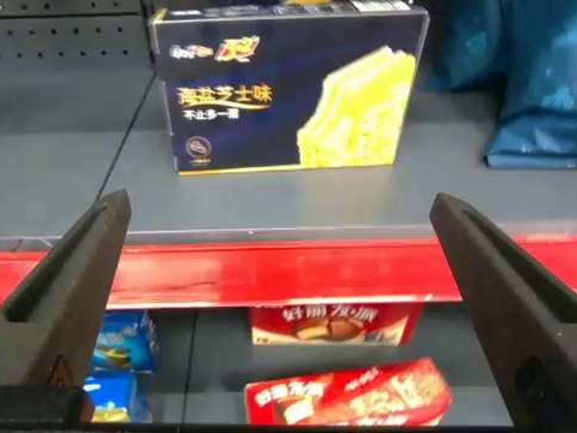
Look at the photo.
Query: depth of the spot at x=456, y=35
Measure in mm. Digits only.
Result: 376
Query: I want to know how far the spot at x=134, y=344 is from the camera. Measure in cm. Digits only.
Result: 52.3
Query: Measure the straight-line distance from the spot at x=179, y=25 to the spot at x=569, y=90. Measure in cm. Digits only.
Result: 25.2
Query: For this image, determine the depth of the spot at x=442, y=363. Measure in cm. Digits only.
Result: 60.7
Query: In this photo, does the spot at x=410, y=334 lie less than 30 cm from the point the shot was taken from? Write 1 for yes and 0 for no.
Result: 0
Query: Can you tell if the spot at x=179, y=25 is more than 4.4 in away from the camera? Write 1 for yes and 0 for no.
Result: 1
